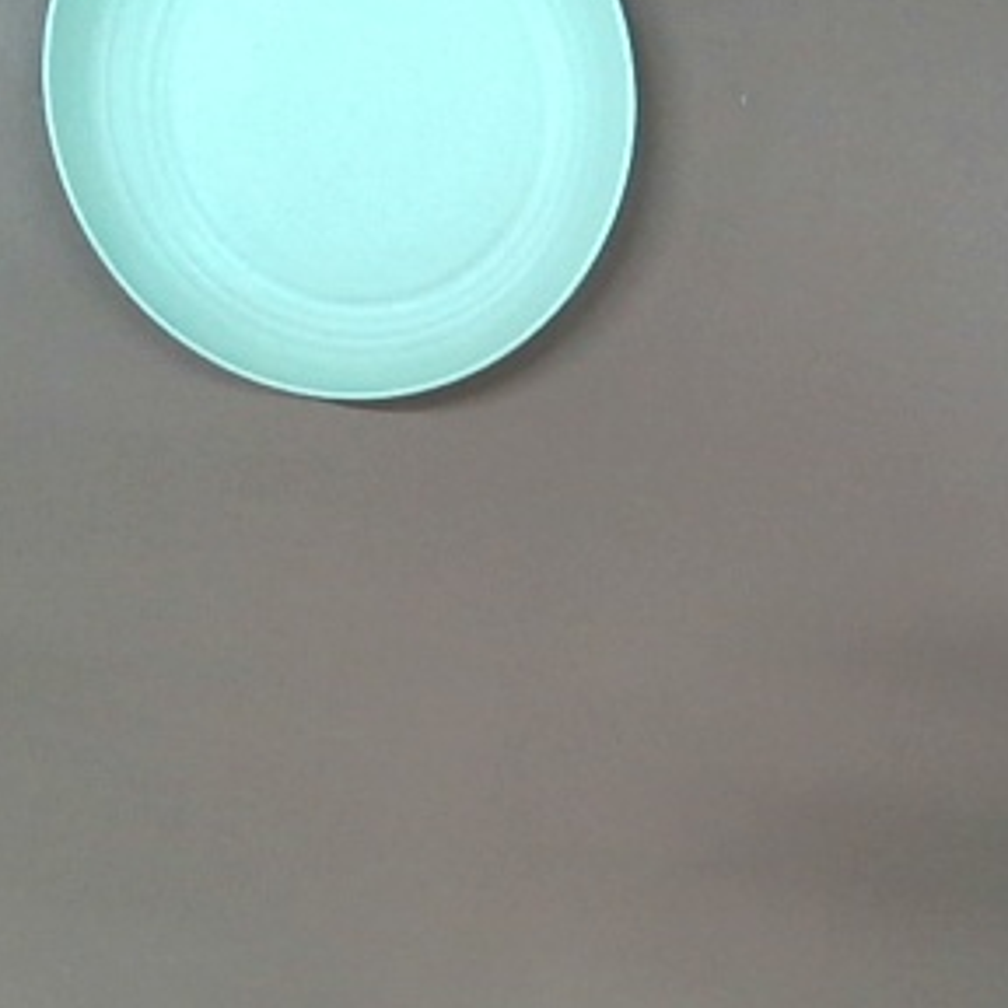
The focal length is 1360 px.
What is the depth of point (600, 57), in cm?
52.5
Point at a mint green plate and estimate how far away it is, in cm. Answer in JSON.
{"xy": [344, 68], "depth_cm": 53.2}
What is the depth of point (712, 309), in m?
0.56
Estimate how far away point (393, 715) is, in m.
0.60
